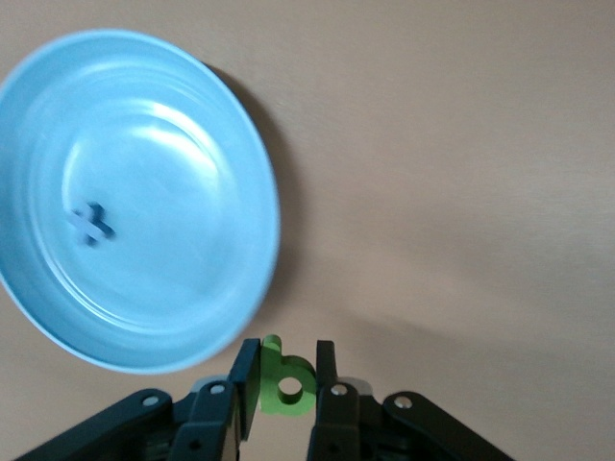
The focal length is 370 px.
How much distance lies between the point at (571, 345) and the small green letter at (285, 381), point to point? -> Somewhere around 160 mm.
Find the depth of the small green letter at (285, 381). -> 160 mm or so.
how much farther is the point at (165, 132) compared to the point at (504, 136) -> 30 mm behind.
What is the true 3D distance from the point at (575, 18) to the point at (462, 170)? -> Close to 85 mm.
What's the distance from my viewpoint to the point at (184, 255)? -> Maybe 233 mm.
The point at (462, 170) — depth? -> 198 mm.
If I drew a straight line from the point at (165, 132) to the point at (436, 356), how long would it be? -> It's about 209 mm.
